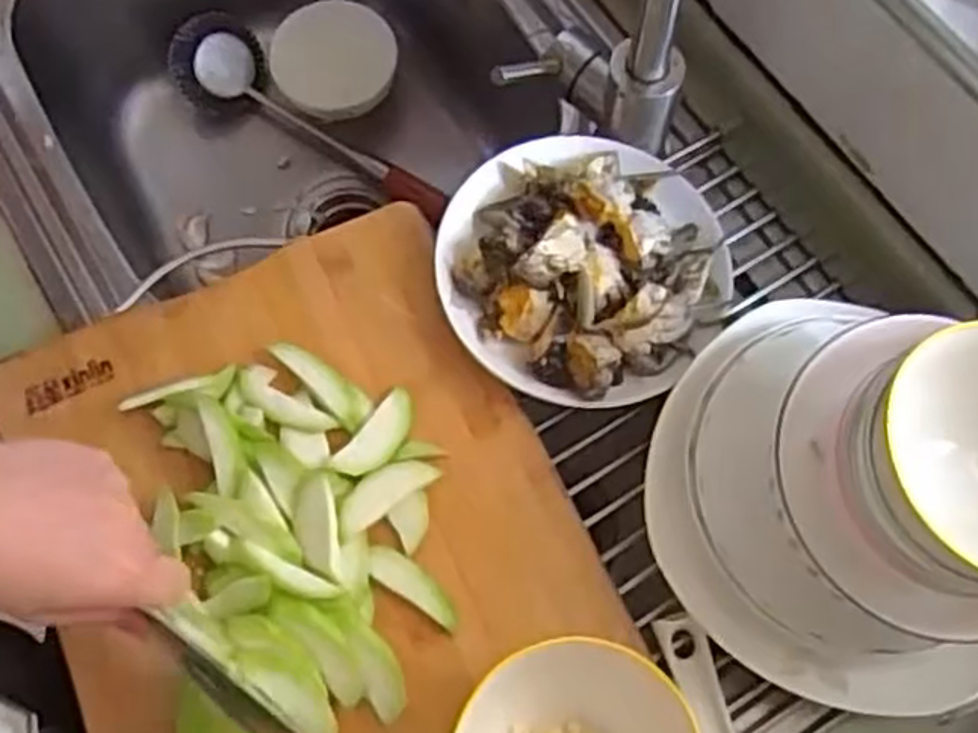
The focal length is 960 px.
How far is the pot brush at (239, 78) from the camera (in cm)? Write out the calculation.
Edges: (168, 47), (444, 198)
Actual size across the line of sight: about 28.5 cm
Apparent size = sqrt((444 - 168)^2 + (198 - 47)^2) = 315 px
Distance = focal length * actual size / apparent size = 960 * 28.5 / 315 = 86.9 cm
